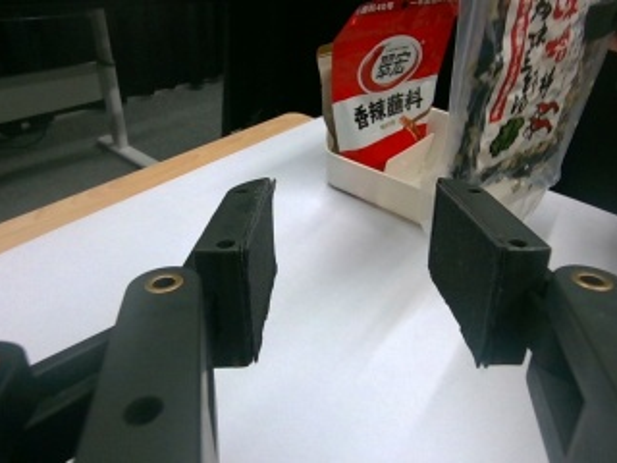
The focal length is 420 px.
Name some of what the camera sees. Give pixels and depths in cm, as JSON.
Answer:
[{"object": "bag", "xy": [521, 87], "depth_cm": 26.6}, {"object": "red packet", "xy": [392, 81], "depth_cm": 47.7}]

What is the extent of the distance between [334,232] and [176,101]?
2.346 m

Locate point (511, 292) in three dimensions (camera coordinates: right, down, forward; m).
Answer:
(0.039, 0.012, 0.079)

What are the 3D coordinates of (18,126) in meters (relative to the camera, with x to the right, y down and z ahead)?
(-1.320, -0.479, 1.958)

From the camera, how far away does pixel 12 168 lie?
1777 millimetres

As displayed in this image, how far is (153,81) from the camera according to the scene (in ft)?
8.166

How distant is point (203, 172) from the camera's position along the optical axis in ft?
1.765

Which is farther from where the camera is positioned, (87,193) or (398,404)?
(87,193)

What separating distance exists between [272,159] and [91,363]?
529 millimetres

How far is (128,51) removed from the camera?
2299 mm

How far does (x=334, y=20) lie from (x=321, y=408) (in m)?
1.263

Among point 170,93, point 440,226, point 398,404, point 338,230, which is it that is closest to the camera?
point 440,226

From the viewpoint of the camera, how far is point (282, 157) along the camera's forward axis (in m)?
0.593

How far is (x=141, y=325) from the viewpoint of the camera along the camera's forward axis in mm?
66

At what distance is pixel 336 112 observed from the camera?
18.22 inches

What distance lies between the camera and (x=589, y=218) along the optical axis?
528 millimetres

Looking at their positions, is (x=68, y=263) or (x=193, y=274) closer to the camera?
(x=193, y=274)

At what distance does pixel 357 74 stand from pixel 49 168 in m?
1.775
